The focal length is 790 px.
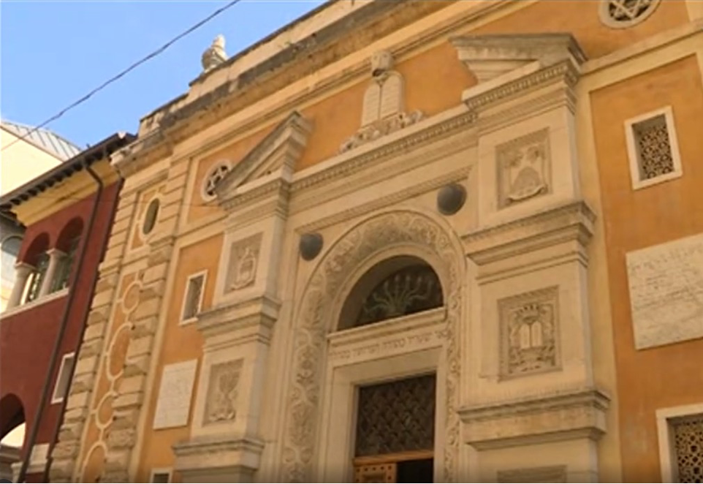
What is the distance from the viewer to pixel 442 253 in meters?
8.74

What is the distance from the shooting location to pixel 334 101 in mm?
11094

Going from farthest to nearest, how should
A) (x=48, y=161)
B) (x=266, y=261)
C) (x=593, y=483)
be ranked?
(x=48, y=161) → (x=266, y=261) → (x=593, y=483)

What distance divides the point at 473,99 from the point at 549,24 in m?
1.28

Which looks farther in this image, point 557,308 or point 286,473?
point 286,473

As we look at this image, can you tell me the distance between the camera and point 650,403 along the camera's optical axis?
21.5ft

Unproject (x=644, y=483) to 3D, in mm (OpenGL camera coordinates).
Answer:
(2318, -1913, -6219)

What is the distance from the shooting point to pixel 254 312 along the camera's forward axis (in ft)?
31.8

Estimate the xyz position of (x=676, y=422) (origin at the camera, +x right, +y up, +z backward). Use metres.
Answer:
(2.63, -1.47, -6.36)

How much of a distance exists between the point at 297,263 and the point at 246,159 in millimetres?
1923

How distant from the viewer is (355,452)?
896cm

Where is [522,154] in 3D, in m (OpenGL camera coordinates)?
(1.80, 0.92, -8.29)

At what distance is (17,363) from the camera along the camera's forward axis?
14.6 meters

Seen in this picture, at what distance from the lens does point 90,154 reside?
1509cm

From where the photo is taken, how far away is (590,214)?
7.54 metres

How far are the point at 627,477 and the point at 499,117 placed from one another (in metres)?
4.06

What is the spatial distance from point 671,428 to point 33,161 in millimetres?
21919

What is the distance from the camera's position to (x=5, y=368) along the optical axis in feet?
48.8

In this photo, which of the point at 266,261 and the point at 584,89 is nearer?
the point at 584,89

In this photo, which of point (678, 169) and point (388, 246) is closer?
point (678, 169)

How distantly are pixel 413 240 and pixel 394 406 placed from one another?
193 centimetres

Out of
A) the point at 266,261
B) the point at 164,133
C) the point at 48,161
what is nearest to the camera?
the point at 266,261

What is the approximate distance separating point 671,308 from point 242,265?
564 cm
